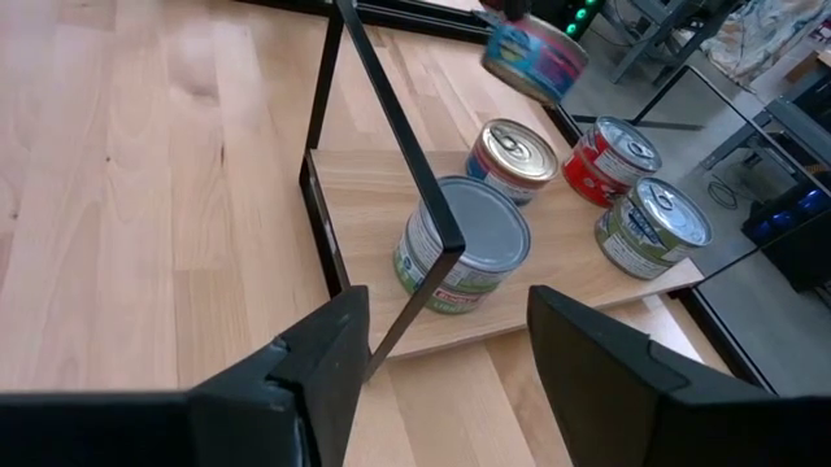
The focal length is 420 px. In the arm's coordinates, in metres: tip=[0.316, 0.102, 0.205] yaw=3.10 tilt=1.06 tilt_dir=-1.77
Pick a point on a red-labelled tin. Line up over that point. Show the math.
Red-labelled tin: pixel (616, 157)
Where the gripper would land: (336, 462)
Offset right in the picture ≈ 0.245 m
Offset up in the picture ≈ 0.282 m
Picture right, in the arm's axes = (cos(yaw), sin(yaw)) = (cos(3.10), sin(3.10)) = (-0.999, 0.042)
Picture up, in the arm's axes = (-sin(yaw), cos(yaw)) = (-0.042, -0.999)
Move = offset right * picture right + offset up * picture up = 0.245 * (-0.999, 0.042) + 0.282 * (-0.042, -0.999) = (-0.257, -0.271) m
Target = tip + move = (0.316, 0.102) + (-0.257, -0.271) = (0.059, -0.169) m
Length of the move = sqrt((-0.257)^2 + (-0.271)^2) = 0.373 m
Already lined up (within 0.02 m)? 0.373 >= 0.02, so no
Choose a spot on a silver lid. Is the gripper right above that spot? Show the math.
Silver lid: pixel (673, 209)
Where the gripper would land: (336, 462)
Offset right in the picture ≈ 0.290 m
Offset up in the picture ≈ 0.221 m
Picture right, in the arm's axes = (cos(yaw), sin(yaw)) = (cos(3.10), sin(3.10)) = (-0.999, 0.042)
Picture up, in the arm's axes = (-sin(yaw), cos(yaw)) = (-0.042, -0.999)
Move = offset right * picture right + offset up * picture up = 0.290 * (-0.999, 0.042) + 0.221 * (-0.042, -0.999) = (-0.299, -0.209) m
Target = tip + move = (0.316, 0.102) + (-0.299, -0.209) = (0.017, -0.107) m
Length of the move = sqrt((-0.299)^2 + (-0.209)^2) = 0.365 m
Lined up (within 0.02 m)? 0.365 >= 0.02, so no
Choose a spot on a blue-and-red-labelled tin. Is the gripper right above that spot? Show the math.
Blue-and-red-labelled tin: pixel (535, 59)
Where the gripper would land: (336, 462)
Offset right in the picture ≈ 0.101 m
Offset up in the picture ≈ 0.259 m
Picture right, in the arm's axes = (cos(yaw), sin(yaw)) = (cos(3.10), sin(3.10)) = (-0.999, 0.042)
Picture up, in the arm's axes = (-sin(yaw), cos(yaw)) = (-0.042, -0.999)
Move = offset right * picture right + offset up * picture up = 0.101 * (-0.999, 0.042) + 0.259 * (-0.042, -0.999) = (-0.112, -0.254) m
Target = tip + move = (0.316, 0.102) + (-0.112, -0.254) = (0.204, -0.152) m
Length of the move = sqrt((-0.112)^2 + (-0.254)^2) = 0.278 m
Lined up (within 0.02 m)? 0.278 >= 0.02, so no
